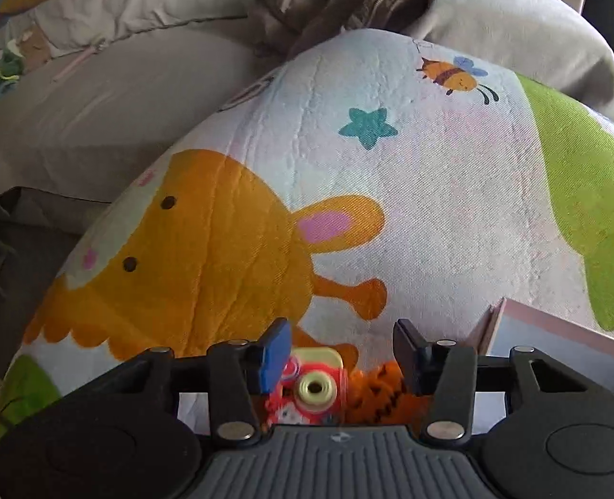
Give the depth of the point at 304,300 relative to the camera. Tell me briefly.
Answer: The distance from the camera to the point at 304,300 is 24.3 cm.
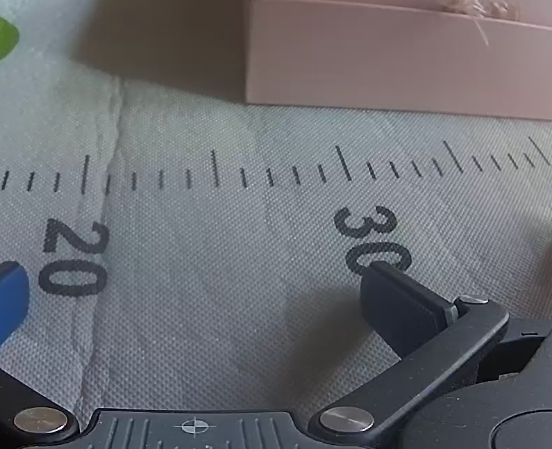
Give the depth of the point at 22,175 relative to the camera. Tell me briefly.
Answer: The distance from the camera to the point at 22,175 is 17.5 cm.
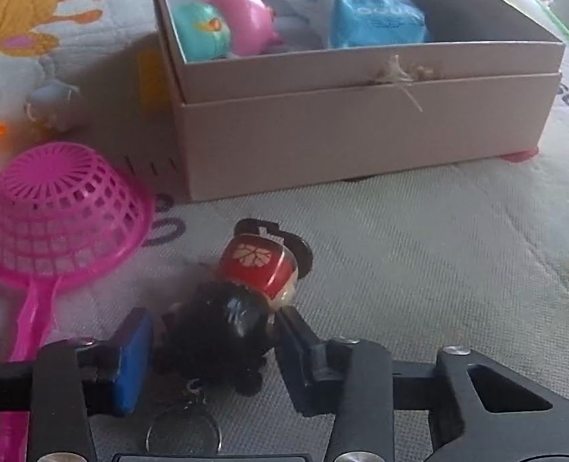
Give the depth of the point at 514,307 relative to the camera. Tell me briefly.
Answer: The distance from the camera to the point at 514,307 is 19.3 cm.
